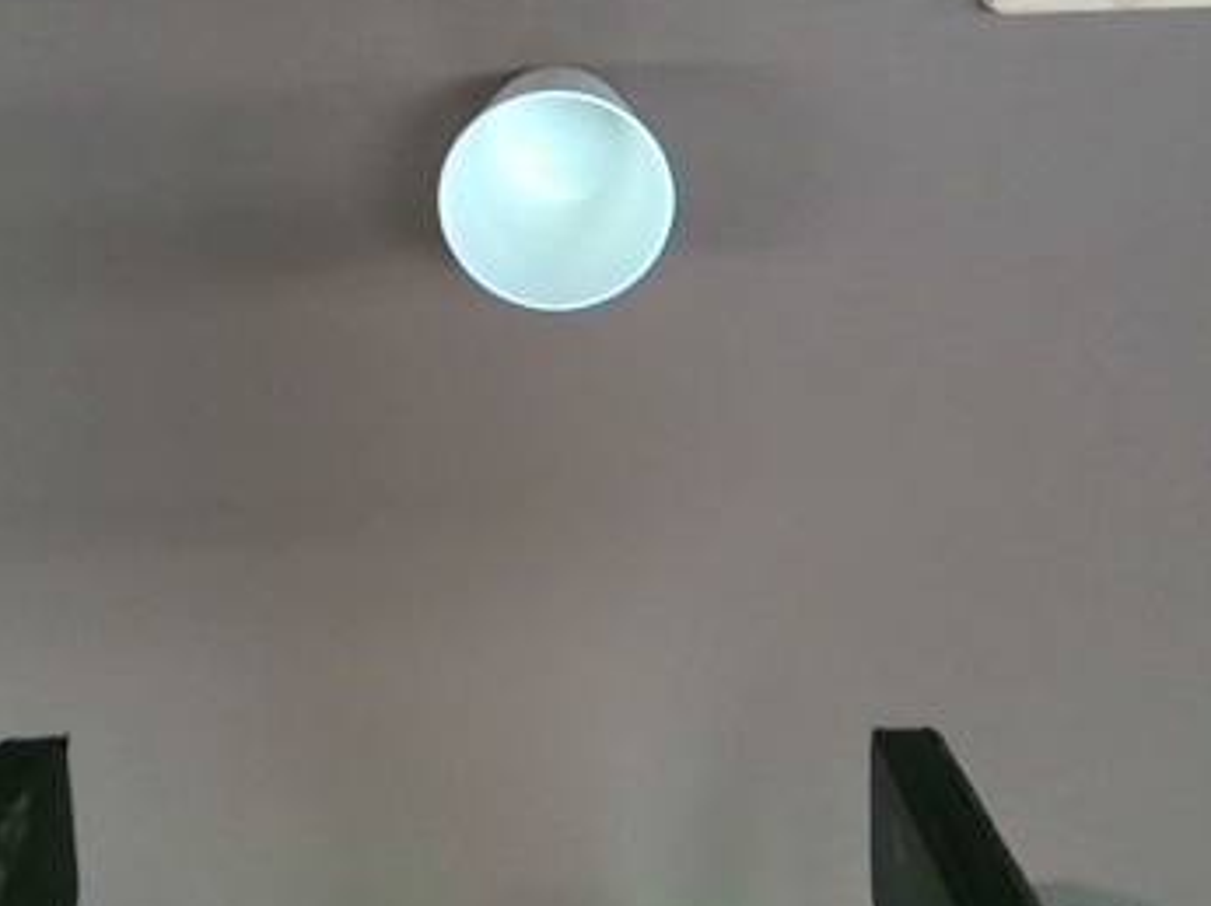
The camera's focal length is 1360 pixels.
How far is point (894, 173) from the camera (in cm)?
52.6
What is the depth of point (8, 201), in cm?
52.9
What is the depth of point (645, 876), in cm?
64.8
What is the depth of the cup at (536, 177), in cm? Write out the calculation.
Real size ~ 8.0 cm
Edges: (477, 118), (638, 279)
Size in the image = sqrt((638 - 477)**2 + (279 - 118)**2) = 228 px
Depth = focal length * real size / size in the image = 1360 * 8.0 / 228 = 47.7 cm
